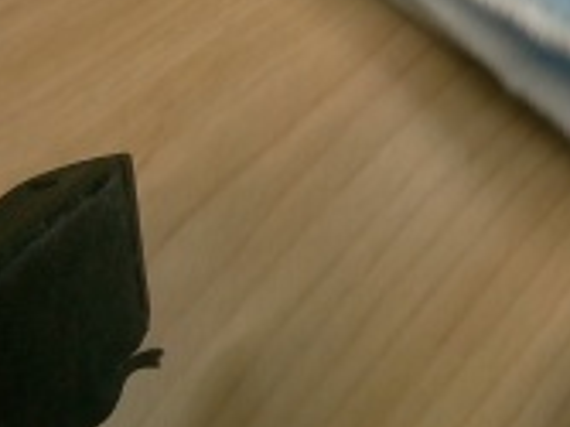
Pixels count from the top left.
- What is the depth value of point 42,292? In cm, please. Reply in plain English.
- Point 42,292 appears at a camera distance of 7.4cm.
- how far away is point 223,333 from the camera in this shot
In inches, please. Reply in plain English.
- The camera sees point 223,333 at a depth of 4.9in.
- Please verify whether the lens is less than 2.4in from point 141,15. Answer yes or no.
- No.
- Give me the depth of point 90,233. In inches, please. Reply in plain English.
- From where the picture was taken, point 90,233 is about 3.2in away.
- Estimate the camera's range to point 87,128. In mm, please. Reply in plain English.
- Point 87,128 is at a depth of 143mm.
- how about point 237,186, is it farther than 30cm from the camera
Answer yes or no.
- No.
